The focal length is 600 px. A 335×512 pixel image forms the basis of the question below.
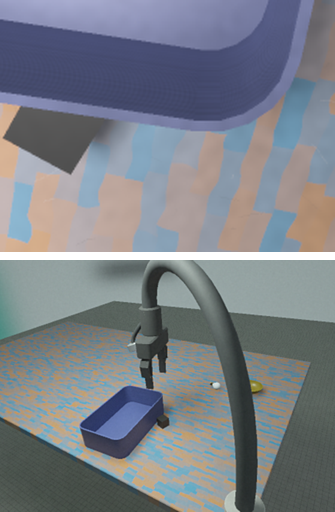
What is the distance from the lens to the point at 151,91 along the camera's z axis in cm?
19.7

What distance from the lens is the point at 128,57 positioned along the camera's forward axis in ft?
0.74

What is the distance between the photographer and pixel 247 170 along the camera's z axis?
0.27 metres

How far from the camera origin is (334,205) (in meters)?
0.28

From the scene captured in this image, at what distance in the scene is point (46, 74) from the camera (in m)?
0.20

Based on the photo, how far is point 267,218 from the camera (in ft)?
0.93
